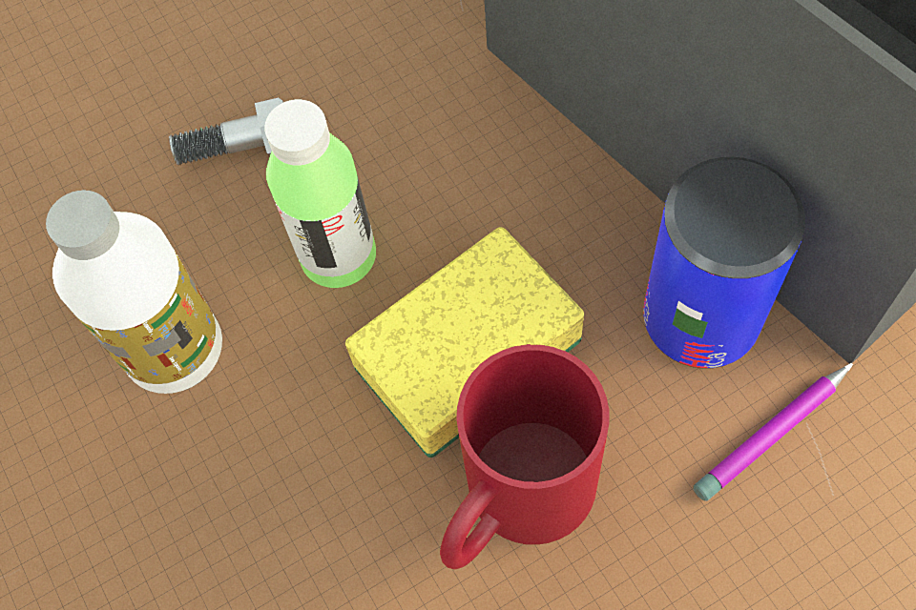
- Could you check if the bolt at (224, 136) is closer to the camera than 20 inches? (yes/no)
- no
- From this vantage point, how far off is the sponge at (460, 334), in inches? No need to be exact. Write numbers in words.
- twenty-four inches
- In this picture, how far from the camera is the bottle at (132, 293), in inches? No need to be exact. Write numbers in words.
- twenty-two inches
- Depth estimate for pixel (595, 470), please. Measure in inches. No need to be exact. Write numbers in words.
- twenty-one inches
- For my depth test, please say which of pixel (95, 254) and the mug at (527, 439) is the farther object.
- the mug at (527, 439)
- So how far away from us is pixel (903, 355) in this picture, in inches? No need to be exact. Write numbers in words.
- twenty-five inches
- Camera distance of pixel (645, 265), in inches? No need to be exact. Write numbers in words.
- twenty-six inches
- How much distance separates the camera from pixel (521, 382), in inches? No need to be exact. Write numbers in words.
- twenty-two inches
